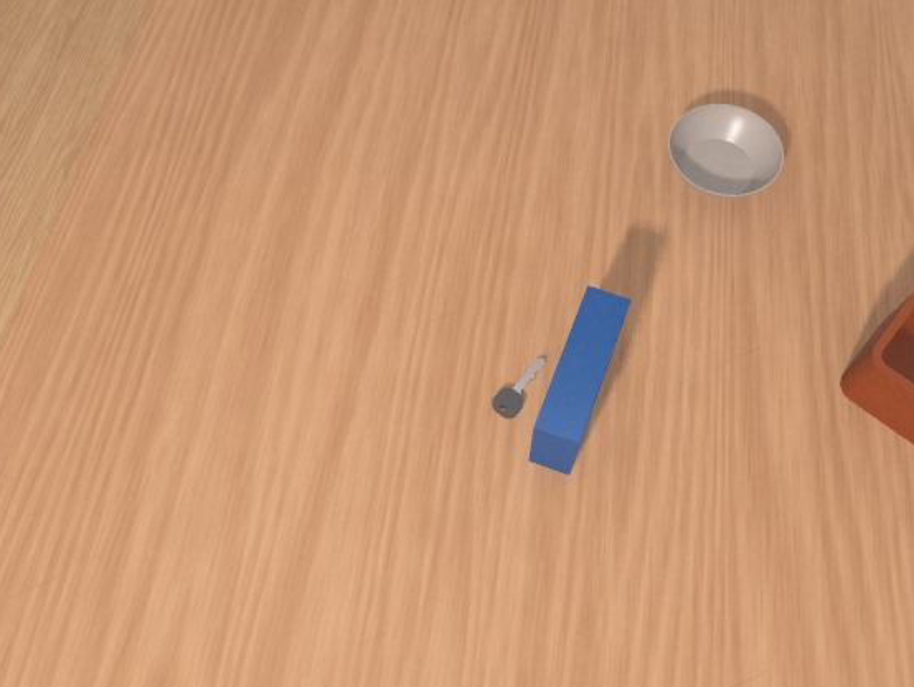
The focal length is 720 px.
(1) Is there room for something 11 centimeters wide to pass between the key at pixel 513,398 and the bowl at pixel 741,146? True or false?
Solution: True.
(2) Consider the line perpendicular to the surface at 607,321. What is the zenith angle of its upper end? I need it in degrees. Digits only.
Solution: 0
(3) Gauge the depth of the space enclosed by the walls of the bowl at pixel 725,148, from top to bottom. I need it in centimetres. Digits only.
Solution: 2
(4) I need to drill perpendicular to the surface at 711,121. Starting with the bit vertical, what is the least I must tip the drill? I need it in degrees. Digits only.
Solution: 54
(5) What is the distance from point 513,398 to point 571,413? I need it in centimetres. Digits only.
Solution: 7
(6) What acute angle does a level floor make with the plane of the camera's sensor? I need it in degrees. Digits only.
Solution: 26
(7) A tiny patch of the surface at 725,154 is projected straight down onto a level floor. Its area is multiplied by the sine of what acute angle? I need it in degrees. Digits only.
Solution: 90
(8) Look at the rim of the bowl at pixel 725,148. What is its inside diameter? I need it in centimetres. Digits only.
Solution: 8
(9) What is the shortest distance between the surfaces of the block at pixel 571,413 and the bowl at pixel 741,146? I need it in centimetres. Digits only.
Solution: 13
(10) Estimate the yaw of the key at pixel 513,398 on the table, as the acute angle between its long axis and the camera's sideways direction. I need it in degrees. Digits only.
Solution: 51
